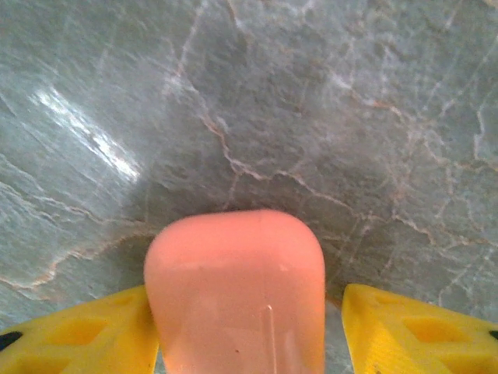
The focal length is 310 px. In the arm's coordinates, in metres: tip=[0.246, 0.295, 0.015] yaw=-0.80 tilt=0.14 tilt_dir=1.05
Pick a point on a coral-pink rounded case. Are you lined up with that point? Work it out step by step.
Coral-pink rounded case: pixel (237, 288)
Where the gripper would land: (253, 299)
Gap right in the picture: about -0.004 m
Gap up in the picture: about 0.016 m
Picture right, in the arm's axes = (cos(yaw), sin(yaw)) = (cos(-0.80), sin(-0.80)) = (0.697, -0.717)
Picture up, in the arm's axes = (-sin(yaw), cos(yaw)) = (0.717, 0.697)
Move = gap right * picture right + gap up * picture up = -0.004 * (0.697, -0.717) + 0.016 * (0.717, 0.697) = (0.009, 0.014) m
New position = tip + move = (0.246, 0.295) + (0.009, 0.014) = (0.255, 0.309) m
Length of the move = sqrt(0.009^2 + 0.014^2) = 0.017 m
Lined up (within 0.02 m)? 0.017 < 0.02, so yes
